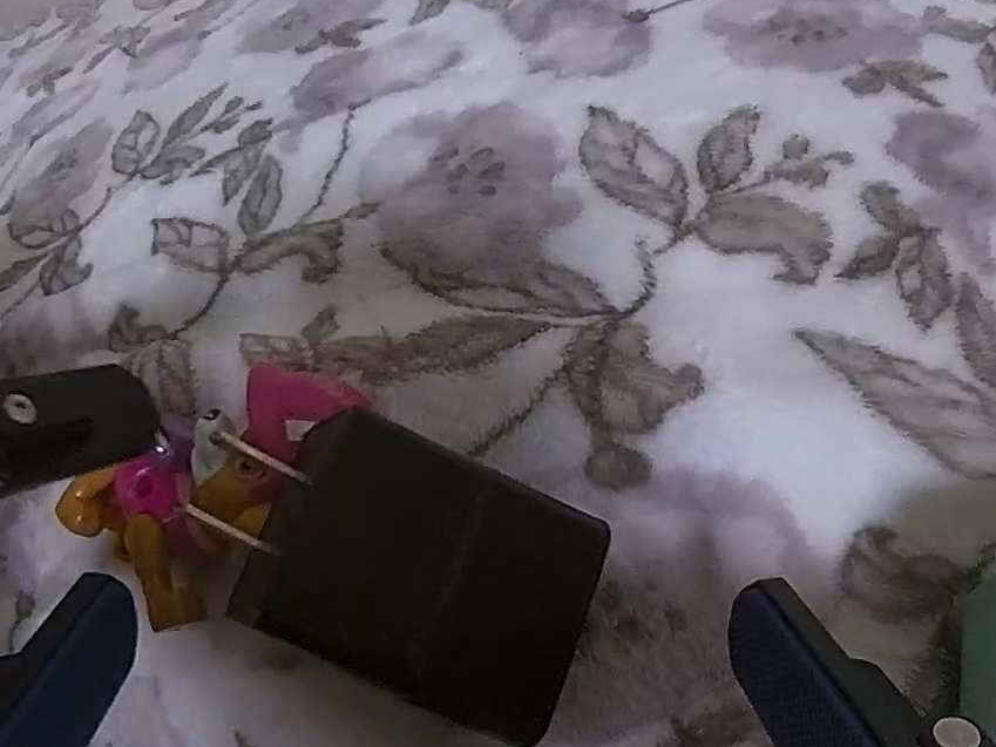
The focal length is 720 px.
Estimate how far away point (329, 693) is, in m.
0.13
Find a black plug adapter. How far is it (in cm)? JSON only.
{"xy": [426, 582], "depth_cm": 10.3}
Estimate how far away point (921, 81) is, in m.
0.17
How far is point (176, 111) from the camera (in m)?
0.28
